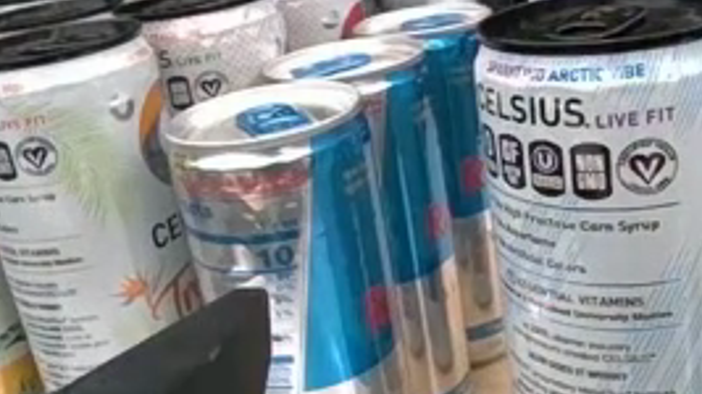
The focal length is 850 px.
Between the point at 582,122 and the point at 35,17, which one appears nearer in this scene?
the point at 582,122

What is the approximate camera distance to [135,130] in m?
0.243

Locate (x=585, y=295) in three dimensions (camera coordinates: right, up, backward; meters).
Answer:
(0.047, -0.020, -0.167)

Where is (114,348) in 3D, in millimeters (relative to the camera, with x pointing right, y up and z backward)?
(-69, -44, -257)

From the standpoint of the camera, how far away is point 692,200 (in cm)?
15.5

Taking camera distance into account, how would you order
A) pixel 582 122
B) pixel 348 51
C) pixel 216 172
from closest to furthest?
pixel 582 122
pixel 216 172
pixel 348 51

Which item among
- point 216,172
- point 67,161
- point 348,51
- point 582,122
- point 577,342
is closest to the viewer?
point 582,122

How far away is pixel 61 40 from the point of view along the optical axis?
24.7 centimetres

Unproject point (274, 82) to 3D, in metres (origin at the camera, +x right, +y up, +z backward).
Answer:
(-0.021, 0.033, -0.246)

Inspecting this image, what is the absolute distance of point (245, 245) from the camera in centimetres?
21.3

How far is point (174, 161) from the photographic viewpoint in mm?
216

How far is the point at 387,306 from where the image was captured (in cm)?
23.6

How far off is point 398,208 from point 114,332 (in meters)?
0.090

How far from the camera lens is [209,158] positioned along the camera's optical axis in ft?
0.685

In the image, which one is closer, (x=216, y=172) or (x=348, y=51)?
(x=216, y=172)

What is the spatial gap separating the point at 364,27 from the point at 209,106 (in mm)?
99

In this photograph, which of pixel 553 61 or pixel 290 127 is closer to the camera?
pixel 553 61

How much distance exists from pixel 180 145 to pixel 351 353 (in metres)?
0.070

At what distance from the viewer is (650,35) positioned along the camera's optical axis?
14.8 cm

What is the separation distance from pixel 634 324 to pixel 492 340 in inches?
6.87

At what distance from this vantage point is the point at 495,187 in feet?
0.575

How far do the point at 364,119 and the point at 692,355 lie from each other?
0.099m

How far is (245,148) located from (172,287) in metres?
0.072
